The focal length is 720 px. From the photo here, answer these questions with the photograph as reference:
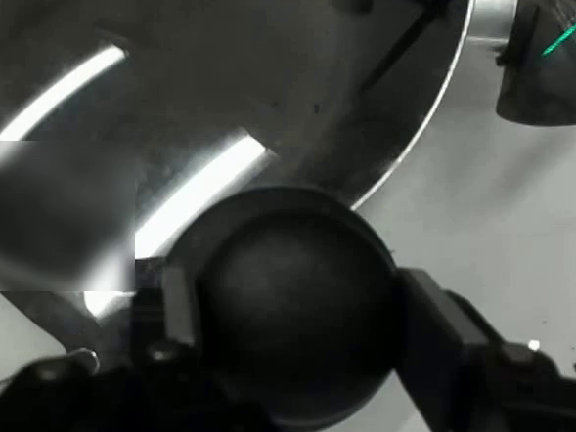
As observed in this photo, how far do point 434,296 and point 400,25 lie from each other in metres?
0.11

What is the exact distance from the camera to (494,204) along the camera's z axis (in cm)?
38.2

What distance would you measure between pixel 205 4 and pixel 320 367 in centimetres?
11.8

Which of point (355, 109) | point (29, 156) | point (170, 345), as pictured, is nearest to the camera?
point (170, 345)

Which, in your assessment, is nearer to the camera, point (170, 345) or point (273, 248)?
point (170, 345)

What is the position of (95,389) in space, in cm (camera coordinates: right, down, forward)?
(-3.2, 2.9, 11.6)

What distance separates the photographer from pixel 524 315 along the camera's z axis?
1.247 feet

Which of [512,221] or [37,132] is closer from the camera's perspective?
[37,132]

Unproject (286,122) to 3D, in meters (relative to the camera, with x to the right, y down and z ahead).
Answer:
(-0.001, -0.029, 0.228)

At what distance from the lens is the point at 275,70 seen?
227 mm

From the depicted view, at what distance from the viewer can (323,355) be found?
16.2cm

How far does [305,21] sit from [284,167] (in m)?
0.05

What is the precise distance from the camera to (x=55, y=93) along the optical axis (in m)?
0.21

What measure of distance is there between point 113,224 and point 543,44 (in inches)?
6.04

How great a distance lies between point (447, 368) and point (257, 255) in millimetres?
48

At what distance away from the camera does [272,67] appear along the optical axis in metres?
0.23

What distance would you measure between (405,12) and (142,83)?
0.283 feet

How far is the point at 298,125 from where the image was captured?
22.9 cm

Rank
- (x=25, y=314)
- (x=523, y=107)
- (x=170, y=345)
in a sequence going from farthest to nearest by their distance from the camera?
(x=25, y=314) → (x=523, y=107) → (x=170, y=345)

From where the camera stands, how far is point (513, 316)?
1.246 feet

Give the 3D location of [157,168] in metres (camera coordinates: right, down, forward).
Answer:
(-0.040, -0.015, 0.216)

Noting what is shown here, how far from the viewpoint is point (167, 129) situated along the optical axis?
21.8 centimetres

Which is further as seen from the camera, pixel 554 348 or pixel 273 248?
pixel 554 348
